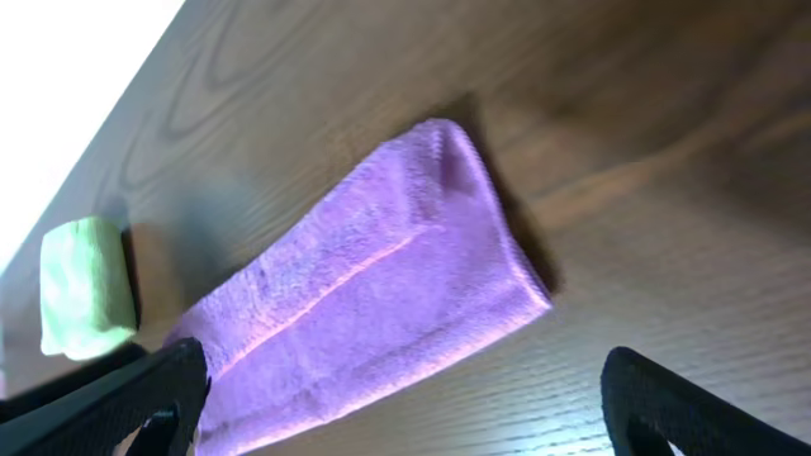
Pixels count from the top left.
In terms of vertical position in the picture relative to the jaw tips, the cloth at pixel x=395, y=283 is further up.
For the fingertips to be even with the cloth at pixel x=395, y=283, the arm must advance 12.2 cm.
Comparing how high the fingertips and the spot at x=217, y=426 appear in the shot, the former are higher.
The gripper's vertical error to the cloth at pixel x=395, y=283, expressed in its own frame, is 5.1 cm down.
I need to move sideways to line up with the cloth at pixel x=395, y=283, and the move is 0.4 cm left.
